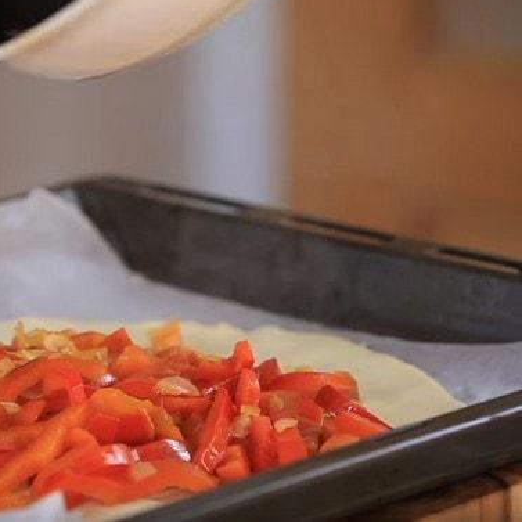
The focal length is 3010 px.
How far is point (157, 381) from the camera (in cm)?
109.4
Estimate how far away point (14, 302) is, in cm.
132.4
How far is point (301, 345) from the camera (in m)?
1.234
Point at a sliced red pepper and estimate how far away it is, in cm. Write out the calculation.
Position in the image: (139, 488)
Opposite edges: (57, 486), (212, 478)
Span in the image = √((212 - 57)² + (486 - 478)²) = 155 px
True span ≈ 5.2 cm
Depth = focal length · true span / span in the image = 3010 · 5.2 / 155 = 101.0 cm
